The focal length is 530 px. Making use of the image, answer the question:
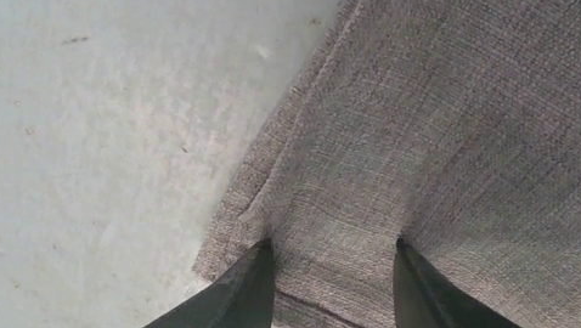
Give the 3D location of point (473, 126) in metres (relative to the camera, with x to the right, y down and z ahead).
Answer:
(0.045, -0.009, 0.126)

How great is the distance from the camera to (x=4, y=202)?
174 millimetres

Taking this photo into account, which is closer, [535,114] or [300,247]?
[535,114]

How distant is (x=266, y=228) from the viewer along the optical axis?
0.155m

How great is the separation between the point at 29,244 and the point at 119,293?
0.033 m

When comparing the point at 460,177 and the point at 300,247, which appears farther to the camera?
the point at 300,247

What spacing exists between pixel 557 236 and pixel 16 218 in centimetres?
16.5

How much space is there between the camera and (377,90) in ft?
0.417

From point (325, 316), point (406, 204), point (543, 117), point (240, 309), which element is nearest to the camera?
point (240, 309)

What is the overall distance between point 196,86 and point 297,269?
0.205 ft

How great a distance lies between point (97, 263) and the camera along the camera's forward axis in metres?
0.179

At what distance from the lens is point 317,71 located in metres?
0.128

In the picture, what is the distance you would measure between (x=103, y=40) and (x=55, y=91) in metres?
0.023

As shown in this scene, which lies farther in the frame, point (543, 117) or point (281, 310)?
point (281, 310)

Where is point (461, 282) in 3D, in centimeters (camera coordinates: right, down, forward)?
(5.0, 3.5, 14.9)

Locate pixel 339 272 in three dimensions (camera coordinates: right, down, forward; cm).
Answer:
(1.5, 3.3, 15.8)

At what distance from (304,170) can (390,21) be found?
0.150 ft

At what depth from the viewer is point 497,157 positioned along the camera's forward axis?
12.8 centimetres

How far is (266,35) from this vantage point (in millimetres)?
127

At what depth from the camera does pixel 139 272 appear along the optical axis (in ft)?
0.579

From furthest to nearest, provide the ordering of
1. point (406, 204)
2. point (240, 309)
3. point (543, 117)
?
point (406, 204) > point (543, 117) > point (240, 309)

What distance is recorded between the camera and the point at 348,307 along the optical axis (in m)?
0.164

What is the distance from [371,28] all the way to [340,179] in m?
0.041
